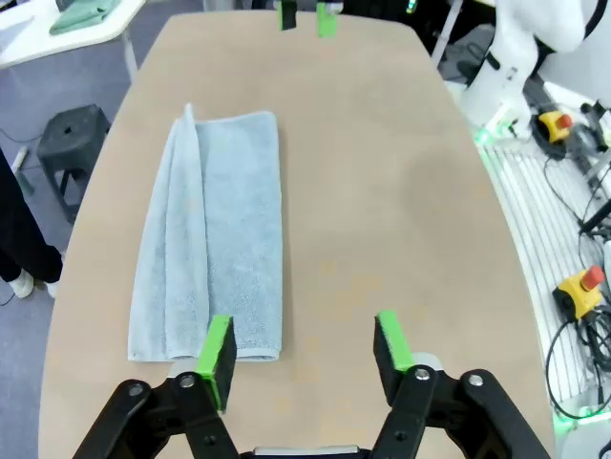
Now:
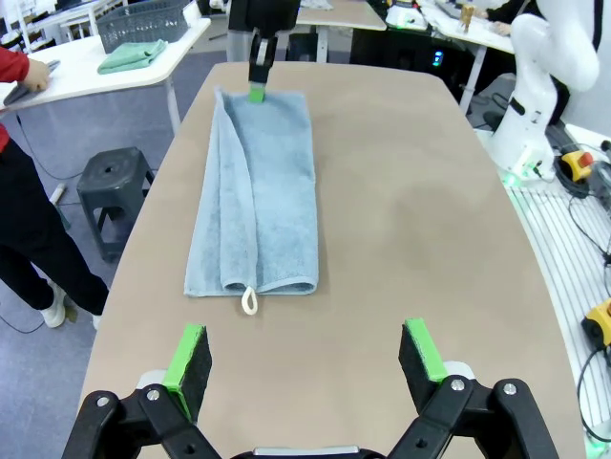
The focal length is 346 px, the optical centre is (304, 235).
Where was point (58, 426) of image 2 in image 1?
[37, 398]
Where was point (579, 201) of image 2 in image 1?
[555, 163]
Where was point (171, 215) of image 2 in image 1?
[120, 188]
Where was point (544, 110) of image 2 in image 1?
[522, 68]
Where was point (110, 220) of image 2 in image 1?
[73, 180]
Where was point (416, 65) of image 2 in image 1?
[388, 12]
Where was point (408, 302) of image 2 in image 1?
[370, 278]
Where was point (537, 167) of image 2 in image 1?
[512, 126]
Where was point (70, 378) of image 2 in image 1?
[43, 348]
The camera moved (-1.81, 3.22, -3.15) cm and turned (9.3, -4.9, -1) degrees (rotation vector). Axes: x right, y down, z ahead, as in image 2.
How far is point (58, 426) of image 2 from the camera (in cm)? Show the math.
In image 1: (37, 398)
Lens distortion: too large to triangulate
Depth ≈ 96.4 cm
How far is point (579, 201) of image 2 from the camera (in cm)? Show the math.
In image 1: (555, 163)
Lens distortion: too large to triangulate
Depth ≈ 75.7 cm
